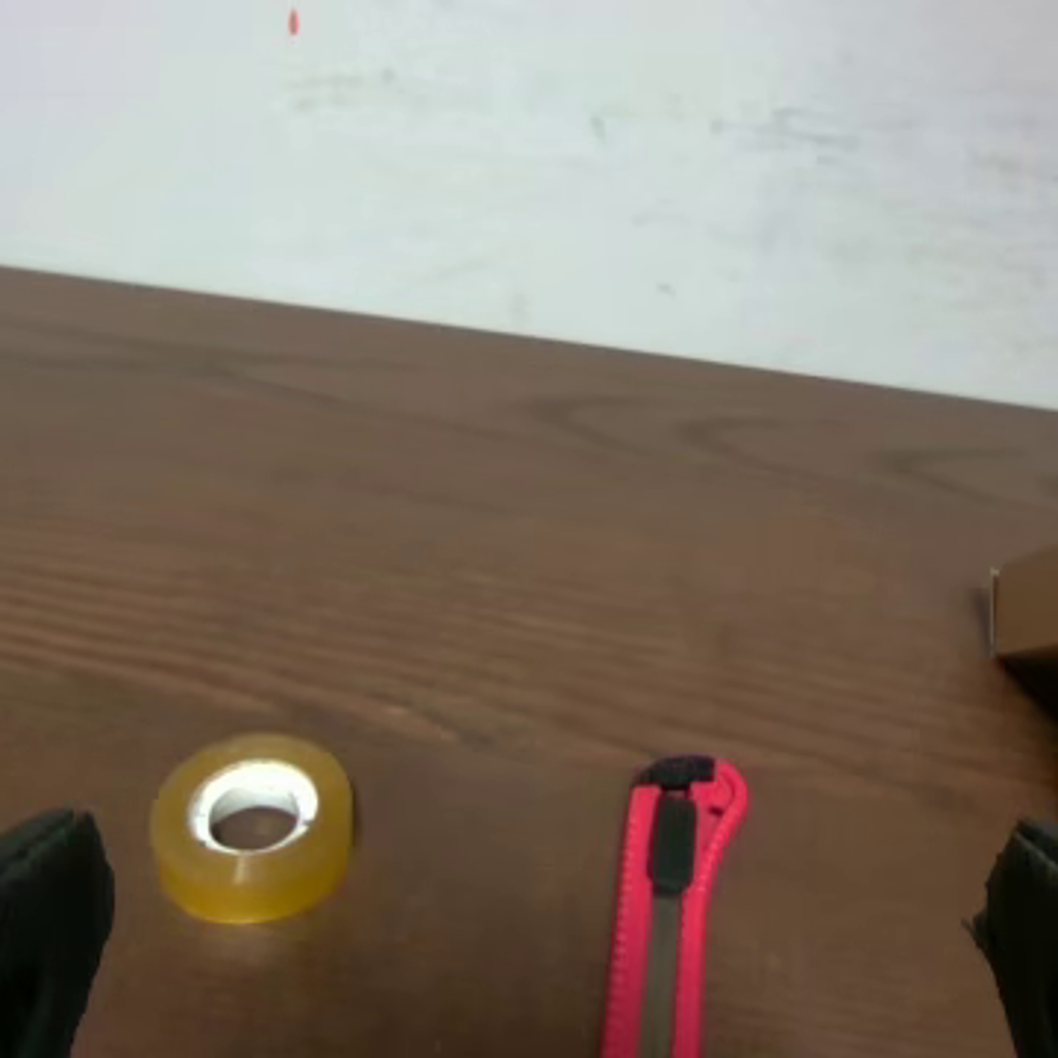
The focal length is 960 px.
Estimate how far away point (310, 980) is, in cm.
25.3
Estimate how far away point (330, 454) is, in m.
0.477
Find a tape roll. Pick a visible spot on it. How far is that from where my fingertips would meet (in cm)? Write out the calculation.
Where the fingertips would meet: at (533, 868), depth ≈ 9.5 cm
Tape roll: at (257, 768), depth ≈ 28.8 cm
Ahead = object depth − fingertip depth = 28.8 − 9.5 = 19.3 cm
Right of the fingertips ≈ -8.5 cm
Down from the fingertips ≈ 3.8 cm
Total distance = √(ahead² + right² + down²) = √(19.3² + (-8.5)² + 3.8²) = 21.4 cm
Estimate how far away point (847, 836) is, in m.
0.310
